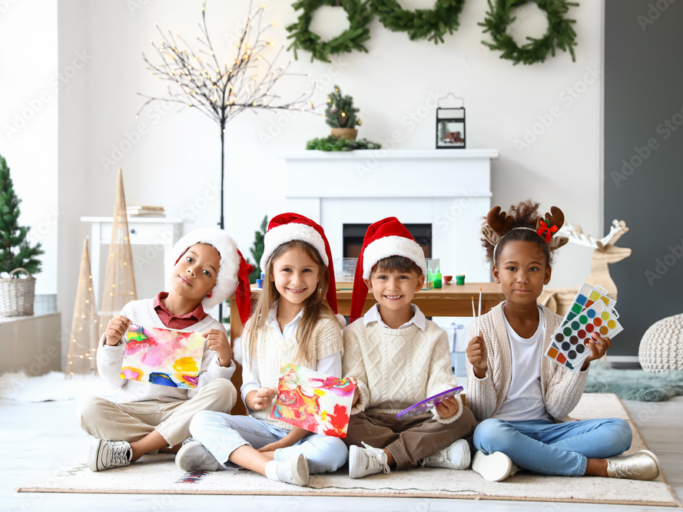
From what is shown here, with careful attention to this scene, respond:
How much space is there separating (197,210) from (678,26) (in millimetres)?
3309

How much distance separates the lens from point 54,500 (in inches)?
67.9

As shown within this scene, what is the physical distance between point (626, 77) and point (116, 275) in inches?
132

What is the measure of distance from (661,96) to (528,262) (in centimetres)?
281

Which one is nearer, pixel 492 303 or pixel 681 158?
pixel 492 303

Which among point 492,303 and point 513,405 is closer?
point 513,405

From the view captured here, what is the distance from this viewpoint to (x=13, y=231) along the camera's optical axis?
11.5 ft

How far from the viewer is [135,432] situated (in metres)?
2.04

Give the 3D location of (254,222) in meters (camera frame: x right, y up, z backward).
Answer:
(-0.58, 0.22, -4.45)

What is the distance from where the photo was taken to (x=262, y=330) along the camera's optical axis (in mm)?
2104

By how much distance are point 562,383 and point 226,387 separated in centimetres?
103

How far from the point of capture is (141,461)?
6.72ft

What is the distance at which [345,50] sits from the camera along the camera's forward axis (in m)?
4.33

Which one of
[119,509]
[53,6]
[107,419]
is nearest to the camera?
[119,509]

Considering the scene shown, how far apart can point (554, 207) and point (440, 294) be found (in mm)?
697

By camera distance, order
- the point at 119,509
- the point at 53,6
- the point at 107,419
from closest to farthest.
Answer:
the point at 119,509
the point at 107,419
the point at 53,6

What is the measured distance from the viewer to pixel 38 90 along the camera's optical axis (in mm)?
3924

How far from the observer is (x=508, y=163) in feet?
14.2

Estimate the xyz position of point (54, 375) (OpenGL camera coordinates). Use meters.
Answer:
(-1.53, -0.64, -3.54)

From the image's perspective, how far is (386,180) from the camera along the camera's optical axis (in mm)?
4213

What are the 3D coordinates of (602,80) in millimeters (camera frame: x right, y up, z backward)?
(1682, 1133, -4239)

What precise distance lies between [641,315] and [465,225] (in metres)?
1.26
